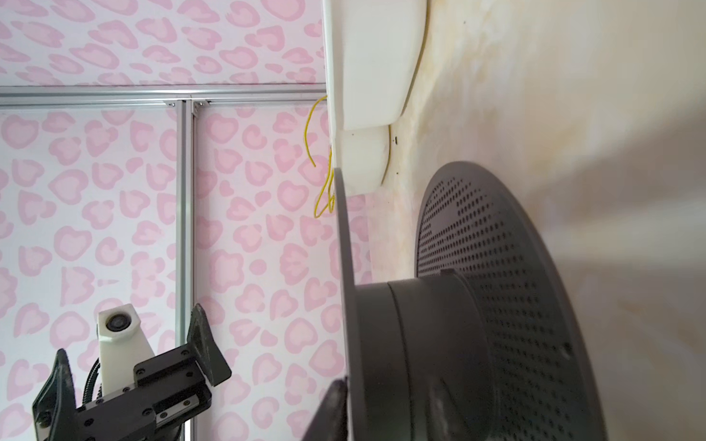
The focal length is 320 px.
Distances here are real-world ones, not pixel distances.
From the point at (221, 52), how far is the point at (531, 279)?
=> About 29 inches
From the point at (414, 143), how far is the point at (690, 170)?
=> About 8 inches
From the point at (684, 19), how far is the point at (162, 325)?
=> About 34 inches
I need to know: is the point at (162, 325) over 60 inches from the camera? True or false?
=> False
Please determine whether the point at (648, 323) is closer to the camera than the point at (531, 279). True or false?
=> True
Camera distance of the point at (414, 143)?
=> About 10 inches
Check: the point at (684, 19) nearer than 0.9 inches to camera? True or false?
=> False
